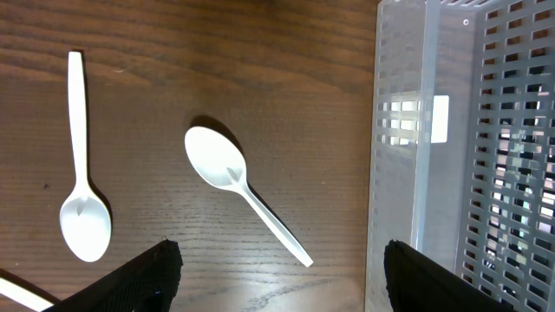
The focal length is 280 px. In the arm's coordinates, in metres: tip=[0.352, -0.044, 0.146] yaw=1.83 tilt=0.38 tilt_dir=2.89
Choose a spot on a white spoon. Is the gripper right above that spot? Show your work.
White spoon: pixel (217, 159)
Spot straight below the gripper: (244, 174)
Offset right in the picture ~ -0.023 m
Offset up in the picture ~ 0.014 m
Picture right, in the arm's axes = (cos(yaw), sin(yaw)) = (cos(1.83), sin(1.83)) = (-0.256, 0.967)
Picture up, in the arm's axes = (-sin(yaw), cos(yaw)) = (-0.967, -0.256)
Move = offset right * picture right + offset up * picture up = -0.023 * (-0.256, 0.967) + 0.014 * (-0.967, -0.256) = (-0.008, -0.026) m
New position = tip + move = (0.352, -0.044) + (-0.008, -0.026) = (0.344, -0.070) m
Length of the move = sqrt((-0.008)**2 + (-0.026)**2) = 0.027 m
Lined up (within 0.02 m)? 0.027 >= 0.02, so no
